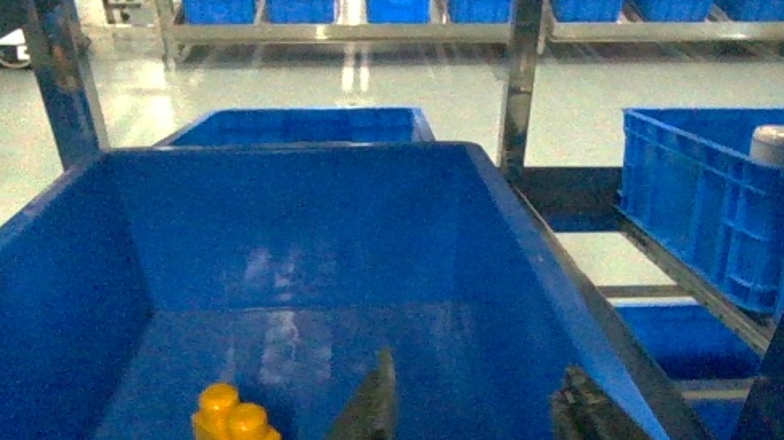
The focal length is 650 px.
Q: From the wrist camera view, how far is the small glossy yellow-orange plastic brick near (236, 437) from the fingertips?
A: 36.0 cm
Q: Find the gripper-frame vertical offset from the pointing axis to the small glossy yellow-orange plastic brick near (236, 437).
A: 25.0 cm down
